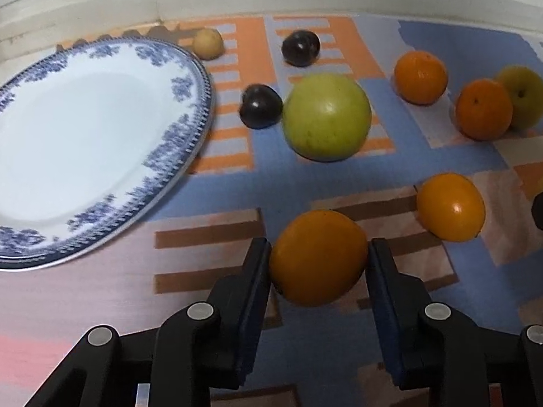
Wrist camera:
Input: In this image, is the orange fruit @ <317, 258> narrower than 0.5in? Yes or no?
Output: No
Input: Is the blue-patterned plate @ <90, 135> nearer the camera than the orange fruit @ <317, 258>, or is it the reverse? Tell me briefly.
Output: Looks like the orange fruit.
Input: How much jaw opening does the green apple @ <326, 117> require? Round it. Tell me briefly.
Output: About 2in across.
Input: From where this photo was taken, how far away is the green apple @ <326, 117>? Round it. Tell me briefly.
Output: Maybe 7in.
